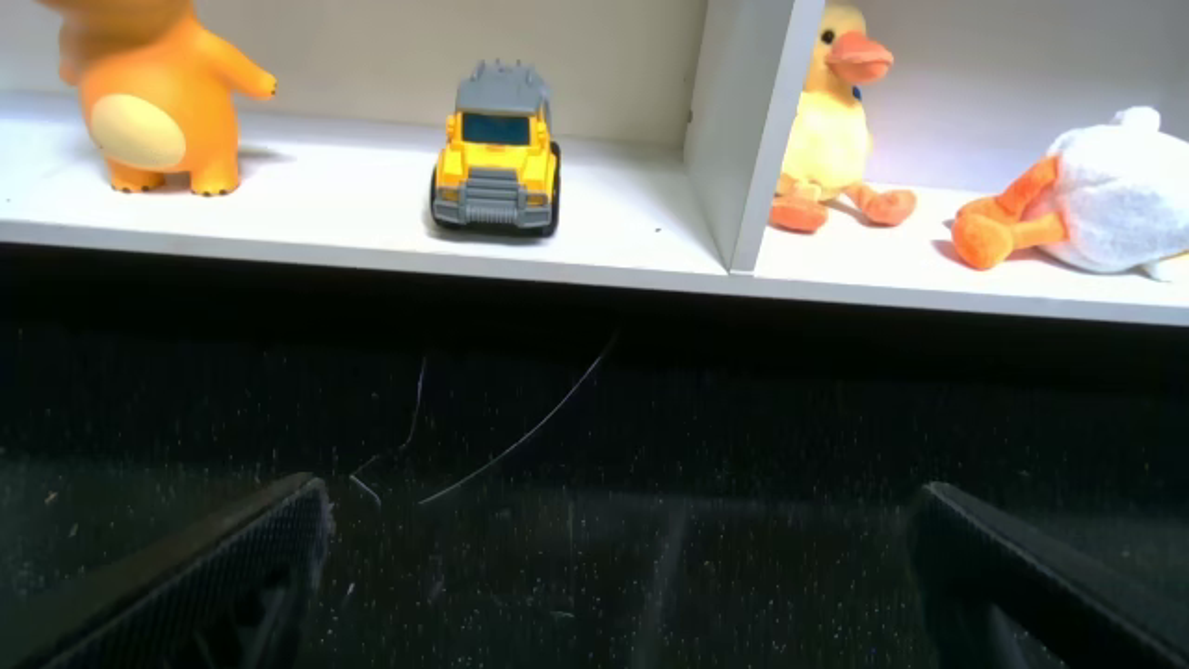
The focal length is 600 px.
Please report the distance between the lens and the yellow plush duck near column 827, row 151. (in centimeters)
about 33.8 centimeters
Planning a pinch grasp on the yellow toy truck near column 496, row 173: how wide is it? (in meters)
about 0.055 meters
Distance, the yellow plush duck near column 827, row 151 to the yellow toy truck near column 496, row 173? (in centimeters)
about 18.9 centimeters
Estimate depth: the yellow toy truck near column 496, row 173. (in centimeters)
about 28.2 centimeters
